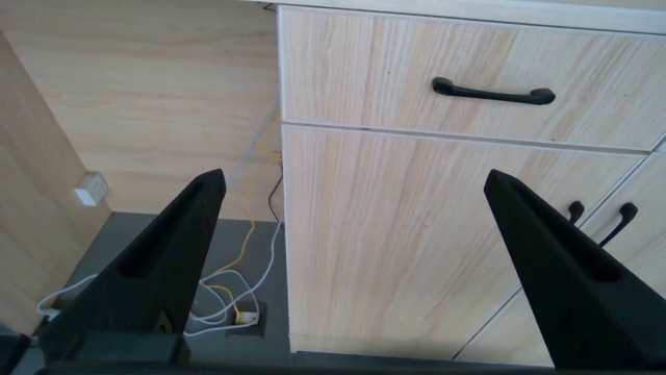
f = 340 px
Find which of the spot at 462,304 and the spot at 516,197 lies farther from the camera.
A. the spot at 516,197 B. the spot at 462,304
B.

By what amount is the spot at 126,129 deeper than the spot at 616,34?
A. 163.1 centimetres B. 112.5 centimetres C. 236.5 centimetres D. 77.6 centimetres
D.

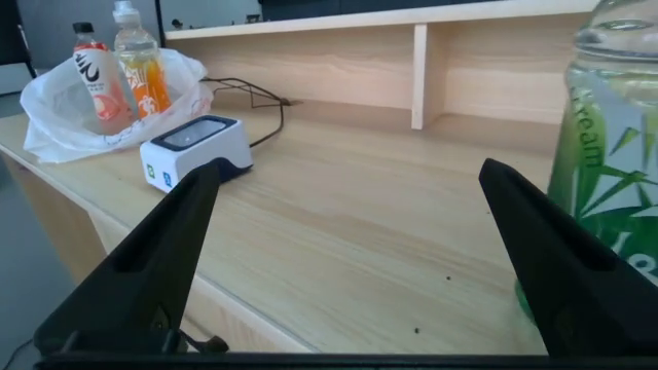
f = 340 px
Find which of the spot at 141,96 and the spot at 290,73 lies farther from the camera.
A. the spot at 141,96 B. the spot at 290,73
B.

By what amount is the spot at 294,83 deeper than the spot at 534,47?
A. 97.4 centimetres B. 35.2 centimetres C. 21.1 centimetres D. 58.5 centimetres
B.

